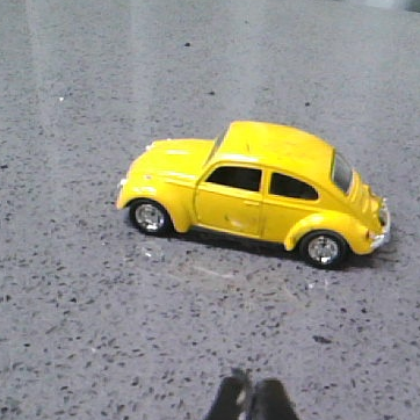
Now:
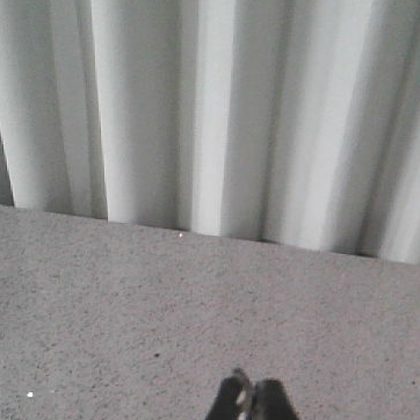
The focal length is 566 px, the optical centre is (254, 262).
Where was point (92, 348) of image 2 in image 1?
[102, 32]
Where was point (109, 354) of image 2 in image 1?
[124, 38]
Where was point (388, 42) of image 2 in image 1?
out of view
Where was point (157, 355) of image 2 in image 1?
[186, 46]
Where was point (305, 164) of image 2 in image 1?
out of view
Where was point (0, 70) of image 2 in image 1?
out of view
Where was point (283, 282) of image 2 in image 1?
[348, 22]
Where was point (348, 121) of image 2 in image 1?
out of view
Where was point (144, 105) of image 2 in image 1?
out of view
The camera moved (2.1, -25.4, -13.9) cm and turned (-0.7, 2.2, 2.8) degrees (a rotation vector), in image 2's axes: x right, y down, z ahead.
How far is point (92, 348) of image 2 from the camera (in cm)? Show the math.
Match in image 1: (102, 32)
Lens distortion: small
Corrected for the turn = (102, 32) rotated by (0.7, -2.2, -2.8) degrees = (66, 30)
Parallax in y = 30 − 348 = -318 px
Pixels from centre = 30 − 262 = -232 px
Depth = (focal length × move down − pixels from centre × move ahead) ÷ parallax = (566 × (-25.4) − (-232) × (-13.9)) ÷ (-318) = (-14376.4 − 3224.8) ÷ (-318) = -17601.2 ÷ (-318) = 55.3 cm
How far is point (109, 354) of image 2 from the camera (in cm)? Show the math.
Match in image 1: (124, 38)
Lens distortion: small
Corrected for the turn = (124, 38) rotated by (0.7, -2.2, -2.8) degrees = (89, 35)
Parallax in y = 35 − 354 = -319 px
Pixels from centre = 35 − 262 = -227 px
Depth = (focal length × move down − pixels from centre × move ahead) ÷ parallax = (566 × (-25.4) − (-227) × (-13.9)) ÷ (-319) = (-14376.4 − 3155.3) ÷ (-319) = -17531.7 ÷ (-319) = 55.0 cm
